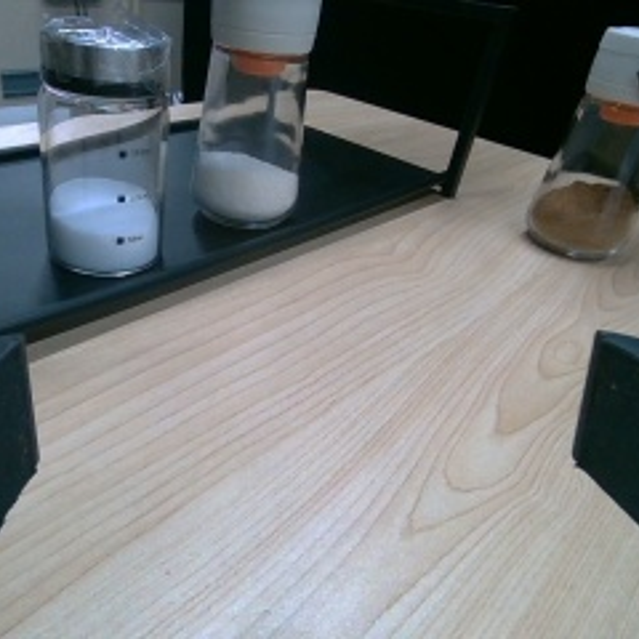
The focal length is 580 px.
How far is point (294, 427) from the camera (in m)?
0.273
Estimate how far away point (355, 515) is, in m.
0.232
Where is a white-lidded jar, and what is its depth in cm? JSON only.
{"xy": [264, 30], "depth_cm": 34.5}
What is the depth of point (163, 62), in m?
0.301
